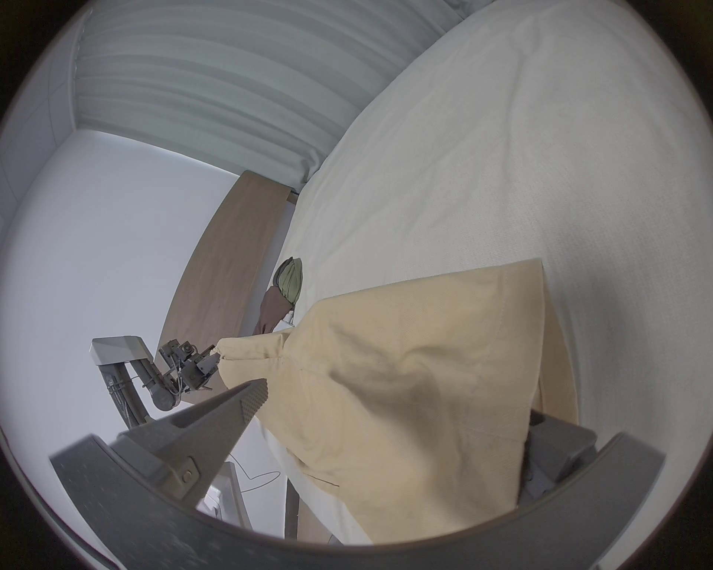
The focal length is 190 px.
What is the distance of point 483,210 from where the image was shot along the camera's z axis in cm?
14.4

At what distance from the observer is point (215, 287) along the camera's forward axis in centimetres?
89.3

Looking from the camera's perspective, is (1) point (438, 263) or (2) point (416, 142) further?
(2) point (416, 142)

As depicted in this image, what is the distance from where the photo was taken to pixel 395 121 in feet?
1.268

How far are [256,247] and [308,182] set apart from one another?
22.81 inches

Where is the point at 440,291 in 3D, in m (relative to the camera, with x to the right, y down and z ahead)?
(0.055, 0.004, 0.121)

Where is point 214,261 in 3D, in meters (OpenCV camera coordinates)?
(-0.794, -0.134, 0.923)

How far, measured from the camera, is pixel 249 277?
1013 millimetres

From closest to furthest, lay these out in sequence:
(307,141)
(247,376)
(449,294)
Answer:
(449,294)
(247,376)
(307,141)

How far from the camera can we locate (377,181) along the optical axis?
0.345m

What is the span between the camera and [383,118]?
1.531 ft

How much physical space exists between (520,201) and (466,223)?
0.170 ft

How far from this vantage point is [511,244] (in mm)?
117

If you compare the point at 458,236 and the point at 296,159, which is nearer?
the point at 458,236

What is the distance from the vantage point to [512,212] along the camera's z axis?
0.120m

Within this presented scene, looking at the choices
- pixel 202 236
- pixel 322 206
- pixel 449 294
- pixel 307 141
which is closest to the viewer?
pixel 449 294

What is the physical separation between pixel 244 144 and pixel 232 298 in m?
1.006

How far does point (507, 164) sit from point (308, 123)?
1.250 m

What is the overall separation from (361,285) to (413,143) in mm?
259

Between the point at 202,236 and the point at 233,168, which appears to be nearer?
the point at 202,236

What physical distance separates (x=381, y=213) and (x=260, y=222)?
1.125 m

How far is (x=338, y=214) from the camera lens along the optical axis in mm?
465

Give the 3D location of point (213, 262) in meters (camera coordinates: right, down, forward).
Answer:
(-0.797, -0.130, 0.921)
